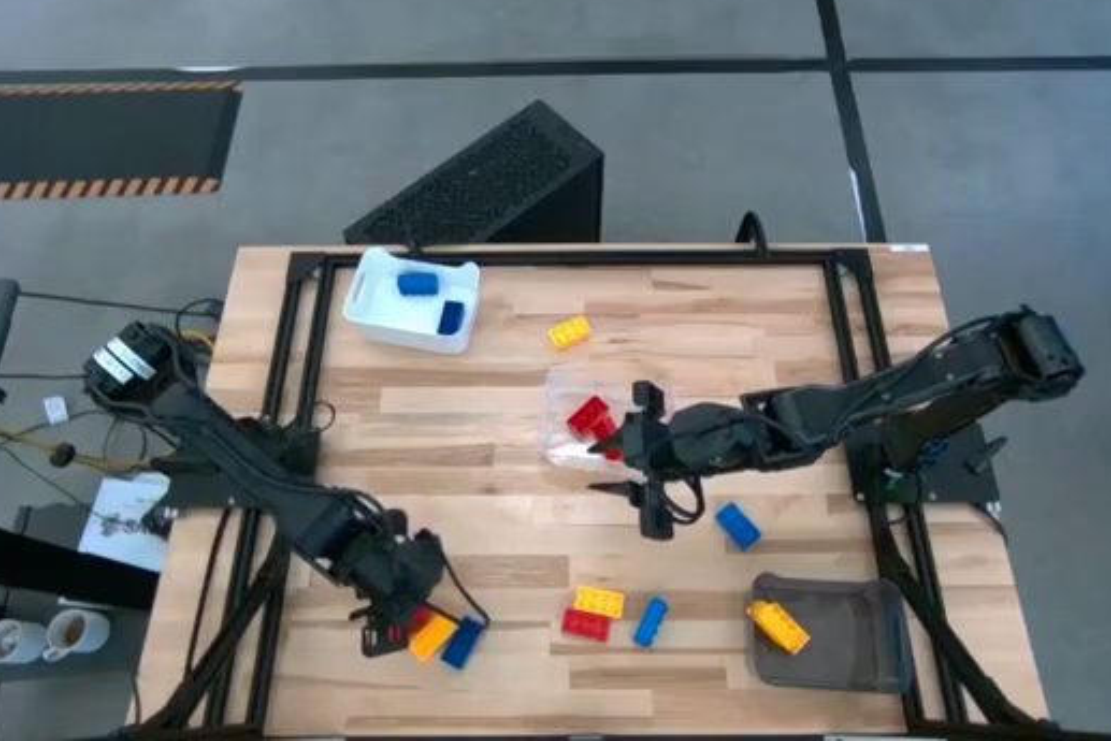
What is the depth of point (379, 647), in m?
0.79
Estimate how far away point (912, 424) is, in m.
0.88
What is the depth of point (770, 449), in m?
0.70
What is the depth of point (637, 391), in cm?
80.7
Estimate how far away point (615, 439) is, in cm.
82.3
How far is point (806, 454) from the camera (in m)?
0.70
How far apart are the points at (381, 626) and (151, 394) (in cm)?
36.4
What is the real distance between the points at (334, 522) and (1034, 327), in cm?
73.7
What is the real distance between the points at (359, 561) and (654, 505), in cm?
32.3
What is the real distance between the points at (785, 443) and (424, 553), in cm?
44.8
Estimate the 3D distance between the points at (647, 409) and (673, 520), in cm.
13.1
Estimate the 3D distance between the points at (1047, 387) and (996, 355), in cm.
6.0
